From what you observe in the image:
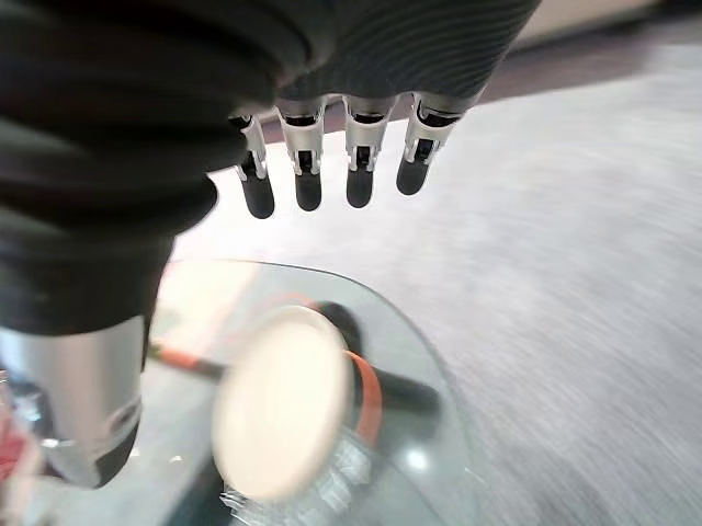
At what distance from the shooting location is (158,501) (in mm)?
438

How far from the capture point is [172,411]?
0.52 m

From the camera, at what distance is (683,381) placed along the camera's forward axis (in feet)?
1.60

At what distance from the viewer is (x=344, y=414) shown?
1.012ft

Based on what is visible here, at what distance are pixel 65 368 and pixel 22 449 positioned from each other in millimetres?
683

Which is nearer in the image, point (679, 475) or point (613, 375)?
point (679, 475)

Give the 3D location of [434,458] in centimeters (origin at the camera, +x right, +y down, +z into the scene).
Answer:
(7.5, 13.6, 26.6)

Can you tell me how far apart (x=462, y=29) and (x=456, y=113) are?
53 millimetres

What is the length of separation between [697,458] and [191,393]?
69.2cm

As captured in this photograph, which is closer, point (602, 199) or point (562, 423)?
point (562, 423)

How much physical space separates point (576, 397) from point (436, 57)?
644 millimetres

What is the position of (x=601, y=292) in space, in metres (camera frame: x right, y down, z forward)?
(0.464, 0.017, 0.610)

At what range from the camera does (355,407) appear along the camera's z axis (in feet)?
1.02

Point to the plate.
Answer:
(279, 406)

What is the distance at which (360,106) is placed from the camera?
0.14 meters

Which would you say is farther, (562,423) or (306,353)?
(562,423)

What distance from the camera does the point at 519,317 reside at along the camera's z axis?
673 mm

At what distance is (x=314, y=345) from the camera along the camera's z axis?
1.231 ft
